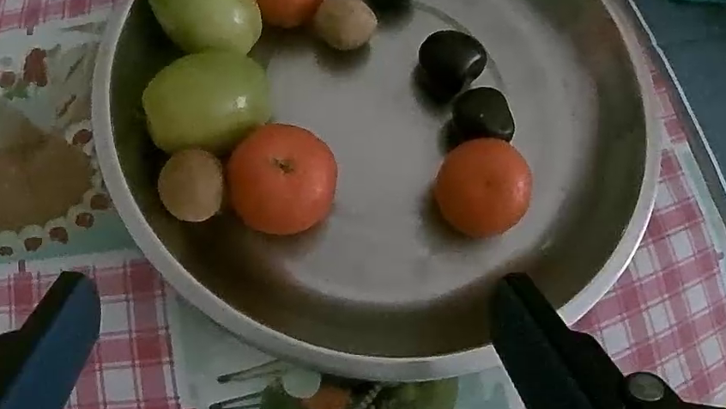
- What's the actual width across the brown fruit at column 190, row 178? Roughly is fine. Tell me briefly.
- Just about 2 cm.
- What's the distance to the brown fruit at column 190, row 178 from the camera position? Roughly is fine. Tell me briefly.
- Roughly 17 cm from the viewpoint.
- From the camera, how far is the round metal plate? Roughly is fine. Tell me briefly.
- Approximately 19 cm.
